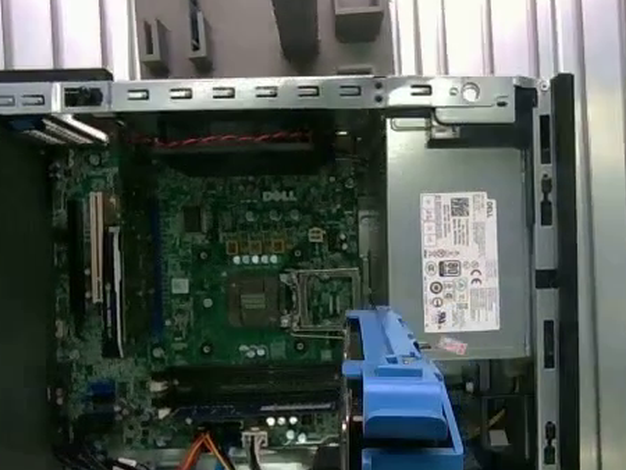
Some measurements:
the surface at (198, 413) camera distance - 0.438m.
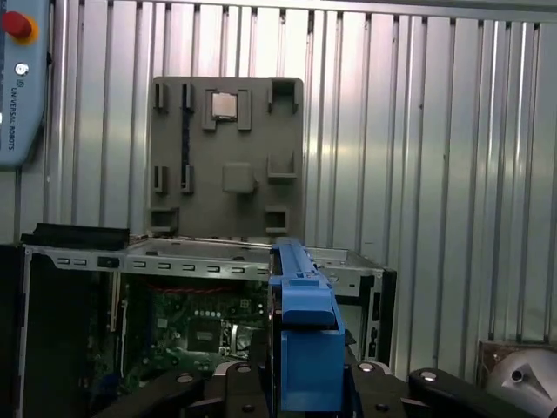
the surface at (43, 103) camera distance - 0.451m.
